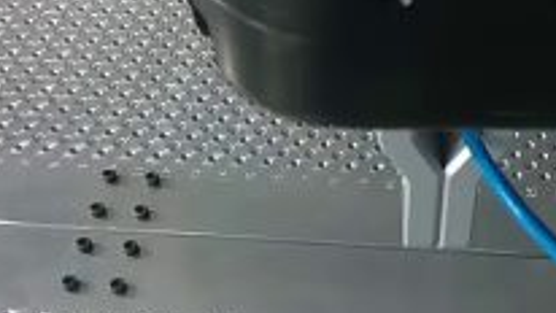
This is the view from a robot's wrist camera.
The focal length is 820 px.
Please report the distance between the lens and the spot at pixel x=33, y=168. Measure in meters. The camera is 0.586 m from the spot at pixel x=33, y=168.
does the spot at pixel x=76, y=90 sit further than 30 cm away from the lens Yes
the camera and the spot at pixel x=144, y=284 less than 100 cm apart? Yes
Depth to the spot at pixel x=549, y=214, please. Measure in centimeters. The camera is 52.1 cm from the spot at pixel x=549, y=214.
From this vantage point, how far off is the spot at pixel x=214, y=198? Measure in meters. The spot at pixel x=214, y=198 sits about 0.555 m away.
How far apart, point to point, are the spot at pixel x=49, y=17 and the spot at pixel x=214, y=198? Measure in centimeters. Looks like 25.2 cm.
